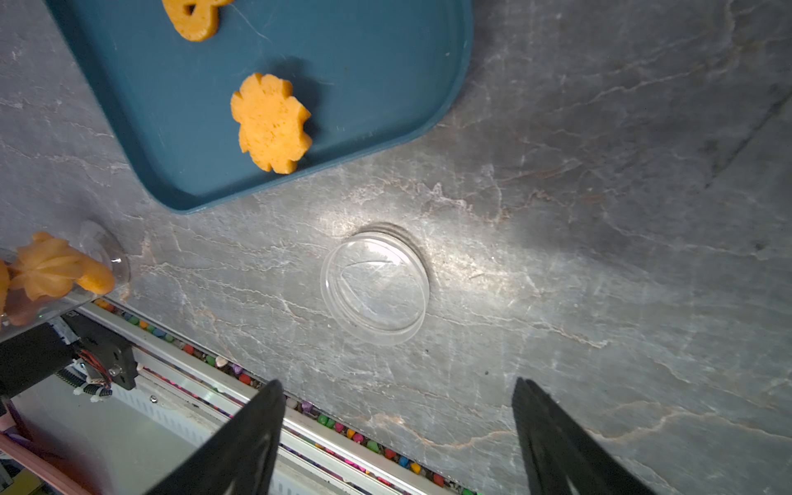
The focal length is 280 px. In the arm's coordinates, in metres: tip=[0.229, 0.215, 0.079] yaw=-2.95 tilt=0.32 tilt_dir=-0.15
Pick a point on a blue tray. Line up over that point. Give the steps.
Blue tray: pixel (372, 60)
Where the gripper would land: (436, 291)
Offset right in the image ≈ -0.033 m
Offset up in the image ≈ 0.106 m
Image right, in the arm's axes = (cos(yaw), sin(yaw)) = (cos(-2.95), sin(-2.95)) = (-0.982, -0.190)
Image up, in the arm's axes = (-sin(yaw), cos(yaw)) = (0.190, -0.982)
Move = offset right · image right + offset up · image up = -0.033 · (-0.982, -0.190) + 0.106 · (0.190, -0.982) = (0.053, -0.098) m
Target = tip + move = (0.229, 0.215) + (0.053, -0.098) = (0.282, 0.117) m
Distance to move = √(0.053² + (-0.098)²) = 0.111 m
Lined up before the move (within 0.02 m)? 0.111 ≥ 0.02, so no
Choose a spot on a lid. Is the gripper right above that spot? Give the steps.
Lid: pixel (375, 281)
Where the gripper would land: (436, 291)
Offset right in the image ≈ -0.038 m
Offset up in the image ≈ 0.000 m
Image right, in the arm's axes = (cos(yaw), sin(yaw)) = (cos(-2.95), sin(-2.95)) = (-0.982, -0.190)
Image up, in the arm's axes = (-sin(yaw), cos(yaw)) = (0.190, -0.982)
Move = offset right · image right + offset up · image up = -0.038 · (-0.982, -0.190) + 0.000 · (0.190, -0.982) = (0.037, 0.007) m
Target = tip + move = (0.229, 0.215) + (0.037, 0.007) = (0.266, 0.222) m
Distance to move = √(0.037² + 0.007²) = 0.038 m
Lined up (within 0.02 m)? 0.038 ≥ 0.02, so no
